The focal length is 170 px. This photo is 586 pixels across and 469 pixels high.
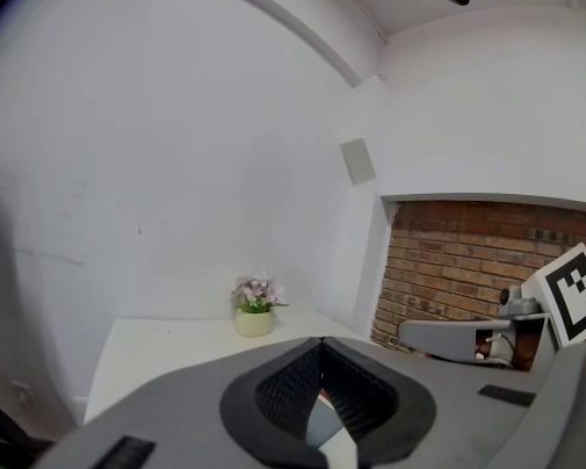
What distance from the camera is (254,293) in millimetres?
550

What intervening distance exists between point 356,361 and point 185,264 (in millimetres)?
601

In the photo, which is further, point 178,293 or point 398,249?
point 398,249

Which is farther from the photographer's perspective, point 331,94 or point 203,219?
point 331,94

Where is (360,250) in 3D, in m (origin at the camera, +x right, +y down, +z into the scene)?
(0.340, 0.078, 0.840)

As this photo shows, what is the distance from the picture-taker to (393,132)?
856mm

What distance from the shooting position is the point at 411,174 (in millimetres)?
741

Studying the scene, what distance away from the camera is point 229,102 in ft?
1.870

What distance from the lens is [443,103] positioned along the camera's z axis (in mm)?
630

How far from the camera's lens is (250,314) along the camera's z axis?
0.523 meters

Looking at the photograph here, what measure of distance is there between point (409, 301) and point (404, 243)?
1.051 feet

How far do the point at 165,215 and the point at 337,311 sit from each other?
0.849m

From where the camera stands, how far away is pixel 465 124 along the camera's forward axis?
535mm

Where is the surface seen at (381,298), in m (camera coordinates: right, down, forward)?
(0.493, 0.366, 0.869)

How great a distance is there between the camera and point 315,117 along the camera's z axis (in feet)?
2.623

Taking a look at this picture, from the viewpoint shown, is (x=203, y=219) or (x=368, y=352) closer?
(x=368, y=352)

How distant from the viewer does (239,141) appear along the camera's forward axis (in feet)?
2.006

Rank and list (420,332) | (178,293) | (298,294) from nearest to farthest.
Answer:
(420,332) → (178,293) → (298,294)

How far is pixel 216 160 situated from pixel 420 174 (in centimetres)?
88.9

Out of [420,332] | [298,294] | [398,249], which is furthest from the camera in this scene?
[398,249]

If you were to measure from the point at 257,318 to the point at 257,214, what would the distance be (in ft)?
1.218

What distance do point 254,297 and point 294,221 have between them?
36.6 centimetres

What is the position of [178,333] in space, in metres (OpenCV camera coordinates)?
(-0.346, 0.280, 0.434)
